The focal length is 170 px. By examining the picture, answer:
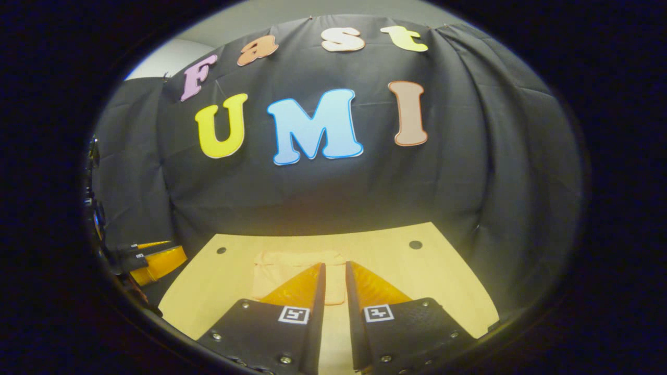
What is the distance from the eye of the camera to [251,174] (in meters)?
0.33

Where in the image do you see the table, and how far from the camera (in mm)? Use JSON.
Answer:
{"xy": [417, 281], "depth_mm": 203}

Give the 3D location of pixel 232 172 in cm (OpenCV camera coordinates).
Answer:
(-23.3, -5.1, 32.8)

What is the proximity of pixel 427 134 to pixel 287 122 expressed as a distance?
27.8cm

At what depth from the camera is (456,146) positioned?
28.1 cm

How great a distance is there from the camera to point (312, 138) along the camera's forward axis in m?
0.30

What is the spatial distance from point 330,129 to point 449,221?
37.7 centimetres

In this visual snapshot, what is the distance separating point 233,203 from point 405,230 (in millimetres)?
414

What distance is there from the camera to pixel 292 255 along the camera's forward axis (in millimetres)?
306

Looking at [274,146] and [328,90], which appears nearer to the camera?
[328,90]

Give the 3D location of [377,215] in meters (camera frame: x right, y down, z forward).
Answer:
(0.092, 0.057, 0.345)

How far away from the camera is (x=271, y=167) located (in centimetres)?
32.1

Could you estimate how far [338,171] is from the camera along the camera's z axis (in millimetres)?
317

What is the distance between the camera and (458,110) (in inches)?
9.80

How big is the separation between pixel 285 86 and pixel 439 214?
18.41 inches

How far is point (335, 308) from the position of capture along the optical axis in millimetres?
181

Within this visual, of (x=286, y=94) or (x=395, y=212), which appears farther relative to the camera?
(x=395, y=212)

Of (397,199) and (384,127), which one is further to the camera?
(397,199)

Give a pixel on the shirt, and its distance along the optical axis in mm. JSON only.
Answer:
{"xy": [276, 271], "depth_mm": 263}
